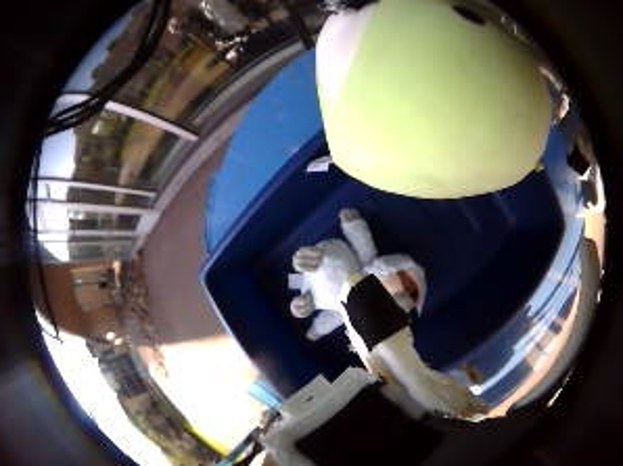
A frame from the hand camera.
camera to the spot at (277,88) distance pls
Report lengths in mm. Approximately 247 millimetres.
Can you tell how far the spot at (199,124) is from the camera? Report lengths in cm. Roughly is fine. 114 centimetres, roughly.
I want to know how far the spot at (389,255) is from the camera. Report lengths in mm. 145 millimetres.
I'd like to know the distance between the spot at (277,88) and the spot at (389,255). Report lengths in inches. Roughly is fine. Estimated: 14 inches.
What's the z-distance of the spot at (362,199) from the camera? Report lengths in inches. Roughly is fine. The spot at (362,199) sits about 8 inches away.
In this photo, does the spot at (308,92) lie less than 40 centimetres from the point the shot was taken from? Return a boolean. True
